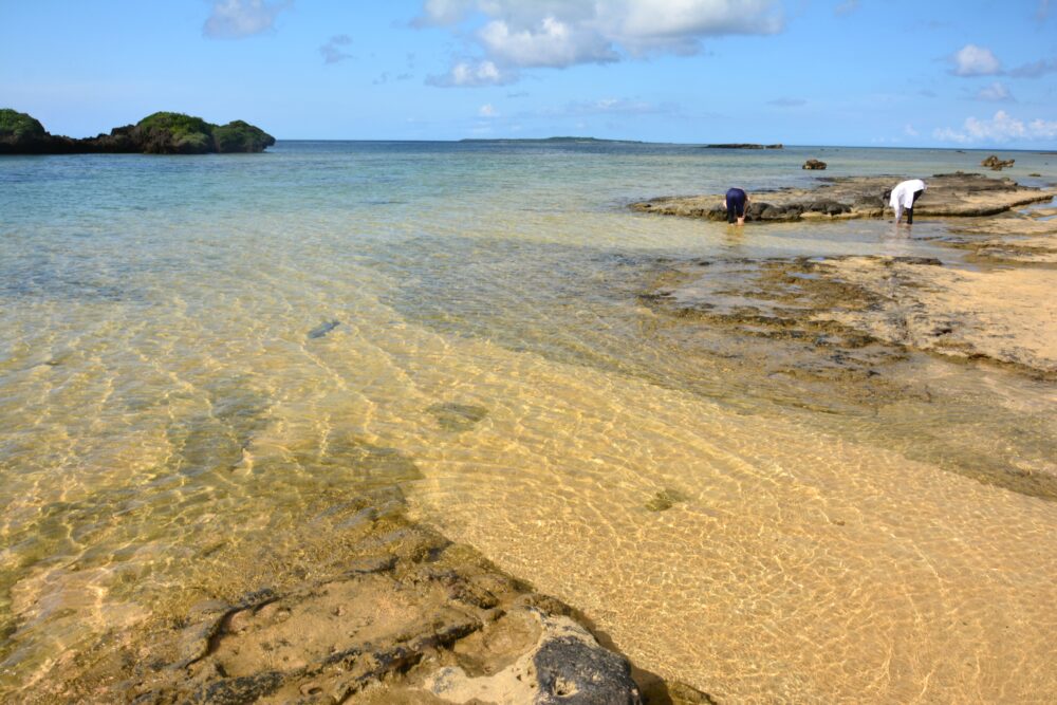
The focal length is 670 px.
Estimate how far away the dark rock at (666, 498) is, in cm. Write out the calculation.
Opposite edges: (647, 509), (681, 492)
Actual size: about 25.8 cm
Apparent size = sqrt((681 - 647)^2 + (509 - 492)^2) = 38 px
Distance from the camera = focal length * actual size / apparent size = 670 * 25.8 / 38 = 454.9 cm
